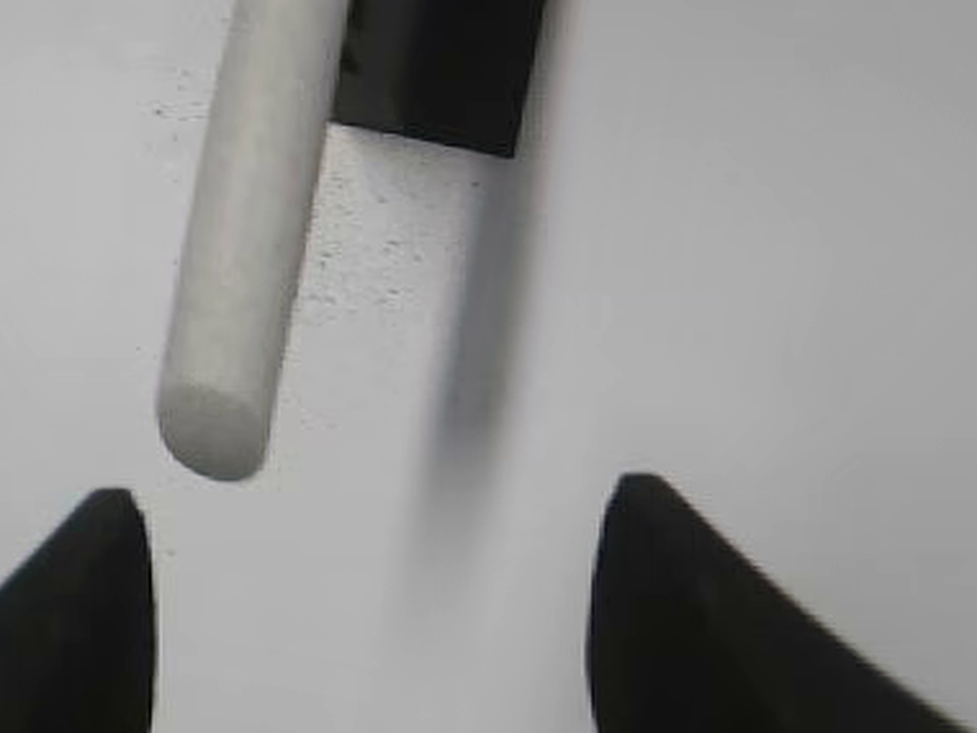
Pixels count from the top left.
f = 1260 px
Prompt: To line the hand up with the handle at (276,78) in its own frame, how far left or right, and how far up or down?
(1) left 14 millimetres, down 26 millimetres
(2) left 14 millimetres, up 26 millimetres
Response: (2) left 14 millimetres, up 26 millimetres

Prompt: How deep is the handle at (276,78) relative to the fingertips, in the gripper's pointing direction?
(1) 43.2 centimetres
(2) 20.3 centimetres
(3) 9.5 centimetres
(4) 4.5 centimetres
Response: (3) 9.5 centimetres

